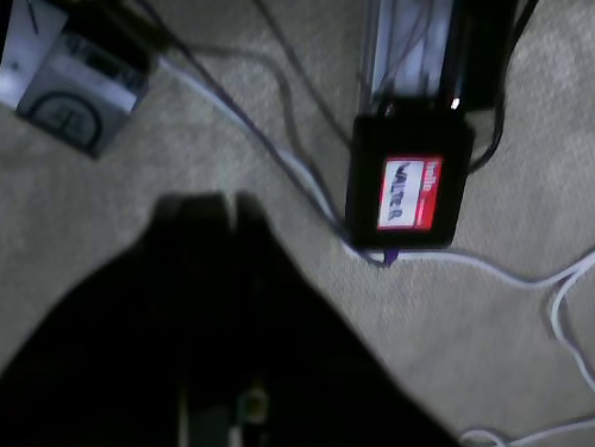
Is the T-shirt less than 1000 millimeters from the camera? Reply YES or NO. I'd need a view that shows the T-shirt, and this one doesn't.
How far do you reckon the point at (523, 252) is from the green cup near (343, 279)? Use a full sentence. I don't see any green cup in this image.
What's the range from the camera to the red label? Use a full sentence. In this image, the depth of the red label is roughly 620 millimeters.
